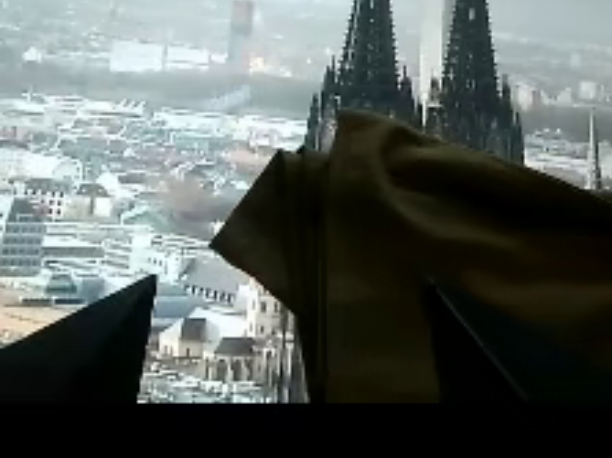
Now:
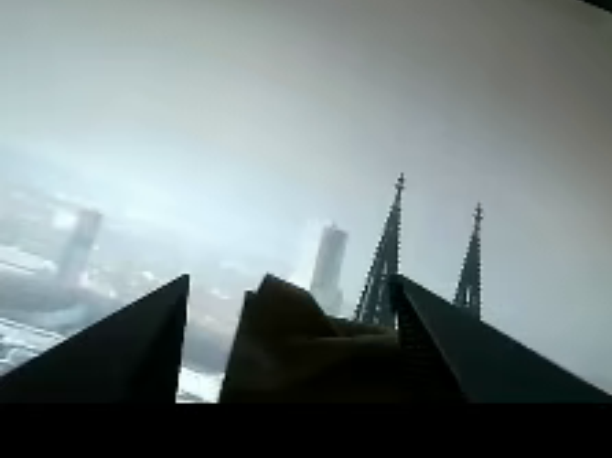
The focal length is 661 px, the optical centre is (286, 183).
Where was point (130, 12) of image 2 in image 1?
out of view
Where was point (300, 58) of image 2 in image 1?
out of view
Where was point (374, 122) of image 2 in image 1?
out of view
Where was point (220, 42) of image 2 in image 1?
out of view
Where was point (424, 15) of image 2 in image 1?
out of view
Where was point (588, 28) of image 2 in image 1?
out of view
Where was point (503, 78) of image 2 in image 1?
out of view
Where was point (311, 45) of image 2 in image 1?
out of view
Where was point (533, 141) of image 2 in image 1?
out of view
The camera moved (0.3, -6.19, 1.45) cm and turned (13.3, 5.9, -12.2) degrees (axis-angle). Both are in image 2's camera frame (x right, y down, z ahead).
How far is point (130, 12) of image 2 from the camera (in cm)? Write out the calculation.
Same point in image 1: out of view, so can't triangulate
Depth ~ 48.2 cm
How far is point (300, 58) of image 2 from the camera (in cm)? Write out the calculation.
Same point in image 1: out of view, so can't triangulate
Depth ~ 49.4 cm
